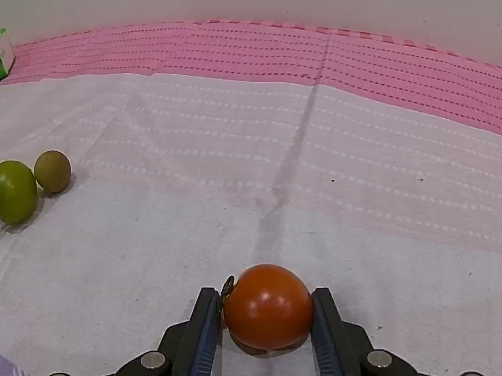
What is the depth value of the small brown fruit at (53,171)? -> 15.7 cm
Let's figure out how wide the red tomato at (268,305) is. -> 3.0 cm
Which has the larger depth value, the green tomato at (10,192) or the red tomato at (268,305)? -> the green tomato
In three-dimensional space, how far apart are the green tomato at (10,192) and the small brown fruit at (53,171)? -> 2.9 cm
